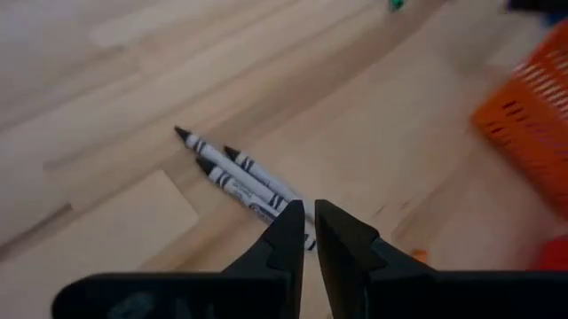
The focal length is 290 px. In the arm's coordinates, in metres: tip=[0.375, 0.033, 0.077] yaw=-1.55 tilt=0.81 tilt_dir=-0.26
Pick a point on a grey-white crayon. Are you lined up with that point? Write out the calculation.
Grey-white crayon: at (193, 142)
Where the gripper would land, going straight down: (267, 243)
Offset right in the image ~ -0.052 m
Offset up in the image ~ 0.062 m
Image right, in the arm's axes = (cos(yaw), sin(yaw)) = (cos(-1.55), sin(-1.55)) = (0.021, -1.000)
Image up, in the arm's axes = (-sin(yaw), cos(yaw)) = (1.000, 0.021)
Move = offset right * image right + offset up * image up = -0.052 * (0.021, -1.000) + 0.062 * (1.000, 0.021) = (0.061, 0.053) m
New position = tip + move = (0.375, 0.033) + (0.061, 0.053) = (0.436, 0.086) m
Distance to move = sqrt(0.061**2 + 0.053**2) = 0.081 m
Lined up (within 0.02 m)? 0.081 >= 0.02, so no
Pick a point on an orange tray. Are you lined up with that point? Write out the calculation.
Orange tray: at (521, 119)
Where the gripper would land, going straight down: (267, 243)
Offset right in the image ~ 0.185 m
Offset up in the image ~ 0.090 m
Image right, in the arm's axes = (cos(yaw), sin(yaw)) = (cos(-1.55), sin(-1.55)) = (0.021, -1.000)
Image up, in the arm's axes = (-sin(yaw), cos(yaw)) = (1.000, 0.021)
Move = offset right * image right + offset up * image up = 0.185 * (0.021, -1.000) + 0.090 * (1.000, 0.021) = (0.094, -0.183) m
New position = tip + move = (0.375, 0.033) + (0.094, -0.183) = (0.469, -0.150) m
Distance to move = sqrt(0.094**2 + (-0.183)**2) = 0.206 m
Lined up (within 0.02 m)? 0.206 >= 0.02, so no
